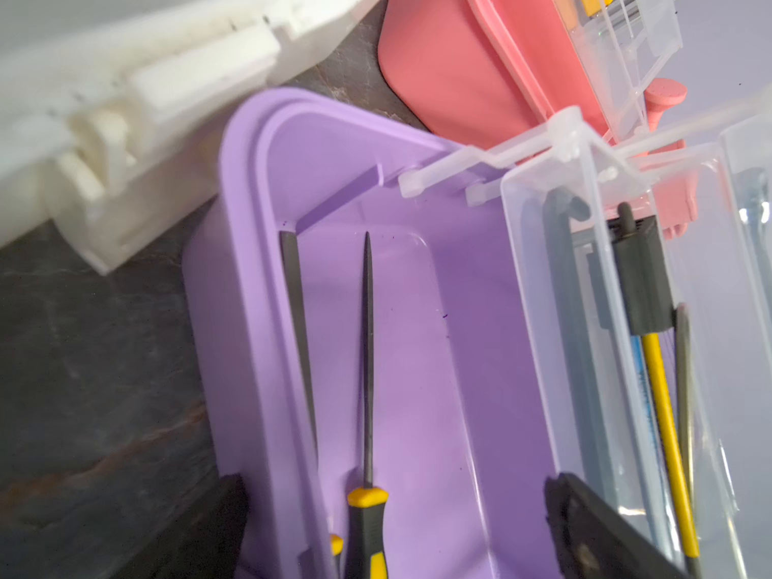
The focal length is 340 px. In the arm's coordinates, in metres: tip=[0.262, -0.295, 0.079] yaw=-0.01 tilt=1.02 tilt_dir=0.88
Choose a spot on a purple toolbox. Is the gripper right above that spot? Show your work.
Purple toolbox: pixel (406, 327)
Going straight down, the gripper lands at: (288, 468)
Error right in the image: about 0.061 m
Error up in the image: about 0.059 m
Image right, in the arm's axes = (cos(yaw), sin(yaw)) = (cos(-0.01), sin(-0.01)) = (1.000, -0.010)
Image up, in the arm's axes = (-sin(yaw), cos(yaw)) = (0.010, 1.000)
Move = error right * image right + error up * image up = 0.061 * (1.000, -0.010) + 0.059 * (0.010, 1.000) = (0.062, 0.058) m
Goal = tip + move = (0.262, -0.295) + (0.062, 0.058) = (0.324, -0.237) m
Distance to move = sqrt(0.062^2 + 0.058^2) = 0.085 m
Lined up (within 0.02 m)? 0.085 >= 0.02, so no
